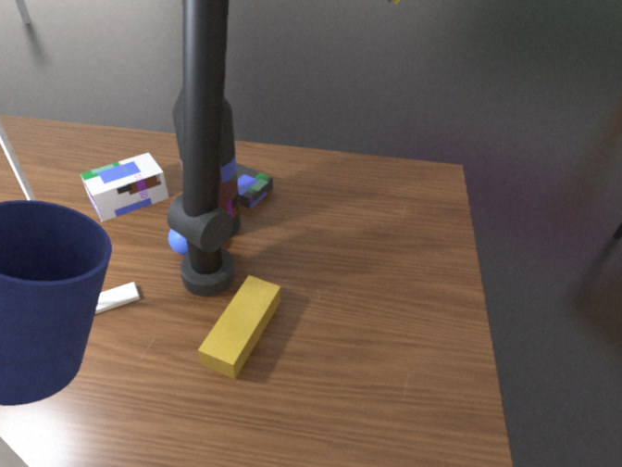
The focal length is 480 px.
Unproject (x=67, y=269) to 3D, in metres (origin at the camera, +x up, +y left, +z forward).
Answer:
(-0.025, 0.171, 0.331)

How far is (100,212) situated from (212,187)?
1.052 feet

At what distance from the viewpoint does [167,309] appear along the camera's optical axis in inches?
28.60

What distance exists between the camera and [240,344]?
0.646m

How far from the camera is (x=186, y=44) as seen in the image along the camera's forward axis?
52.8 centimetres

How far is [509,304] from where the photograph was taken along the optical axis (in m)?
1.583

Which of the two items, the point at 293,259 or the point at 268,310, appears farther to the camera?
the point at 293,259

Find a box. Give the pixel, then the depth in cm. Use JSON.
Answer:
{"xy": [125, 186], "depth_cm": 84.1}

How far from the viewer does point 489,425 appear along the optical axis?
24.35 inches

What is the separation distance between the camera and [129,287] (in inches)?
29.03

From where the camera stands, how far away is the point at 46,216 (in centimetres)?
30.9

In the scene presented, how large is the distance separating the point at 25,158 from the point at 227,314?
62.6 cm

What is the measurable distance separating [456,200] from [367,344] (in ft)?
1.294

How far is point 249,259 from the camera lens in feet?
2.649

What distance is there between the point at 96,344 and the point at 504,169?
6.310 feet

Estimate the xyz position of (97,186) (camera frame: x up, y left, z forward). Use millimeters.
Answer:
(82, 375, 829)

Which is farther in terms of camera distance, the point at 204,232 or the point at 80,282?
the point at 204,232

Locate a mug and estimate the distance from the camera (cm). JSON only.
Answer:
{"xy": [14, 316], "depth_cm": 25.6}

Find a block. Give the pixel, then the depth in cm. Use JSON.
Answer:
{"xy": [240, 327], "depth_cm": 66.5}
